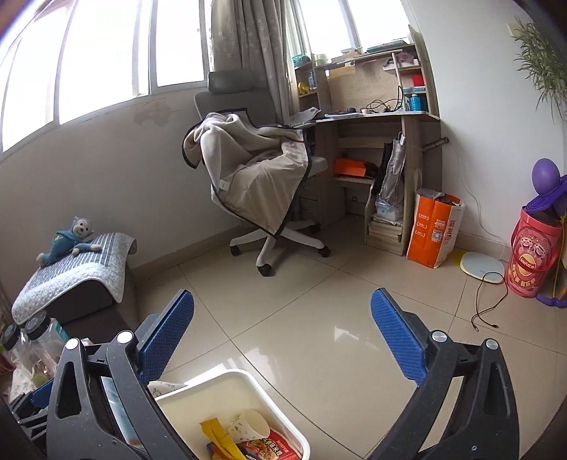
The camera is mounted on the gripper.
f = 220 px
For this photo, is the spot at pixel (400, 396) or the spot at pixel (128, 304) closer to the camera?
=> spot at pixel (400, 396)
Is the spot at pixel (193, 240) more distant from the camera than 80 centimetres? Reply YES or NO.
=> YES
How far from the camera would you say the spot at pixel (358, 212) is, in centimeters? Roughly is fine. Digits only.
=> 157
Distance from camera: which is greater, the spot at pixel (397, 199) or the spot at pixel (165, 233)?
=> spot at pixel (165, 233)
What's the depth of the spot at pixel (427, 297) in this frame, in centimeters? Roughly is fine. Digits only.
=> 71
